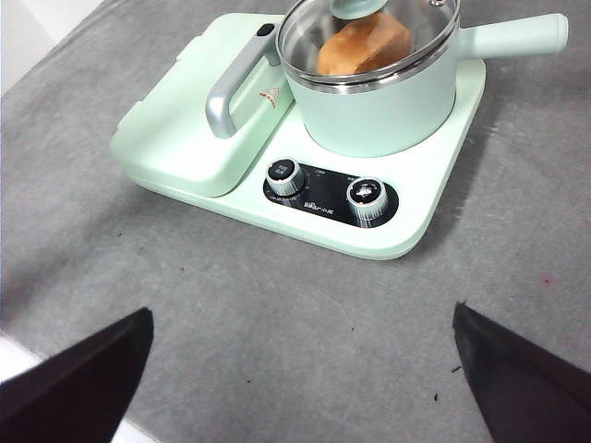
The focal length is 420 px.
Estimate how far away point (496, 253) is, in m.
0.37
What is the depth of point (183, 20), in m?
0.76
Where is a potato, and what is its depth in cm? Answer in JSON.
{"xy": [365, 43], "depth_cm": 35.6}
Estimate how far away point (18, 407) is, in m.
0.07
